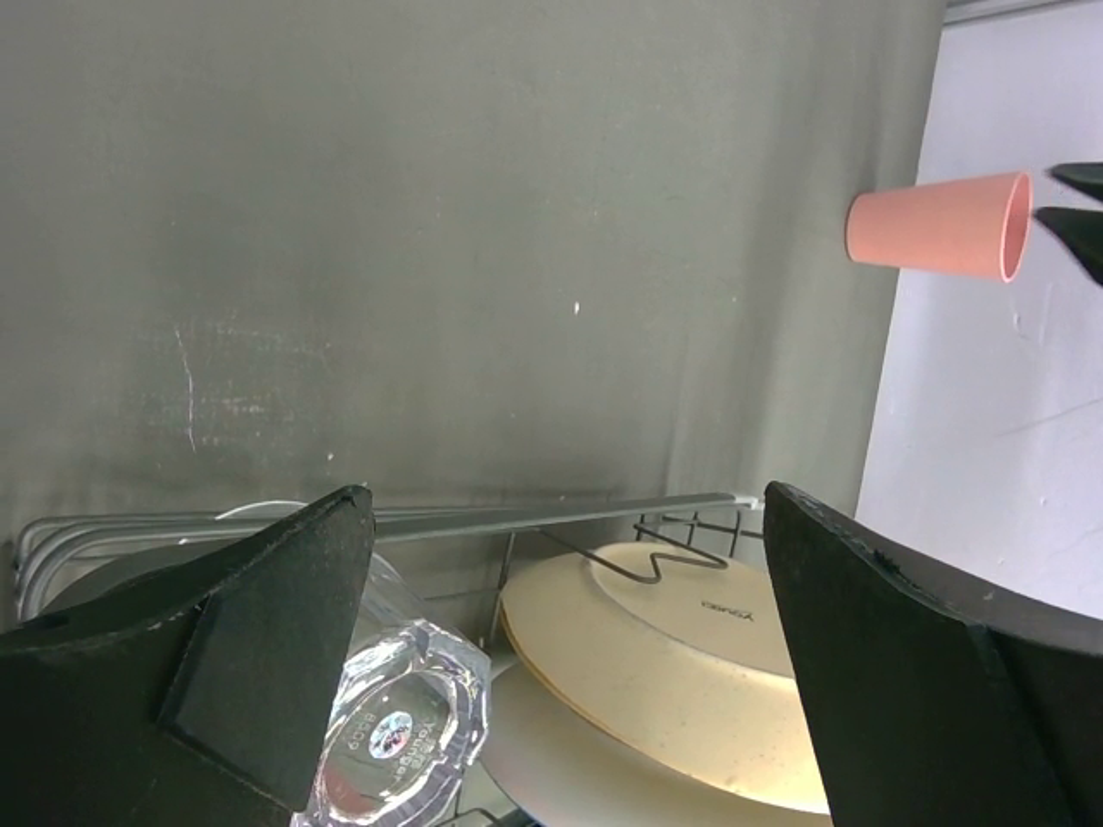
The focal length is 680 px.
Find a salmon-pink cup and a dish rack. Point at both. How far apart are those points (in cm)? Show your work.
Salmon-pink cup: at (962, 228), depth ≈ 53.2 cm
Dish rack: at (702, 526), depth ≈ 49.8 cm
Gap across the image ≈ 31.7 cm
Depth gap = 53.2 − 49.8 = 3.4 cm
Distance = √(gap across the image² + depth gap²) = √(31.7² + 3.4²) = 31.9 cm
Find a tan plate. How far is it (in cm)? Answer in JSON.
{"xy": [676, 664], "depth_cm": 24.4}
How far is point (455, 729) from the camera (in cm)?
19.5
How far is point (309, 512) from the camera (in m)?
0.124
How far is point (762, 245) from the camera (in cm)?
50.2
